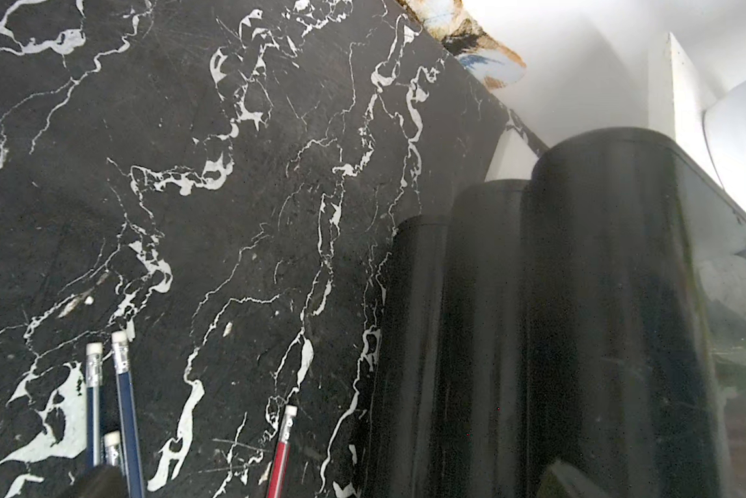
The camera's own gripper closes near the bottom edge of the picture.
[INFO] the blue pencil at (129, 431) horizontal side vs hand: left
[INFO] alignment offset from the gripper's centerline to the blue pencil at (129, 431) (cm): left by 10, then down by 8
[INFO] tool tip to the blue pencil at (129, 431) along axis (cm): 9
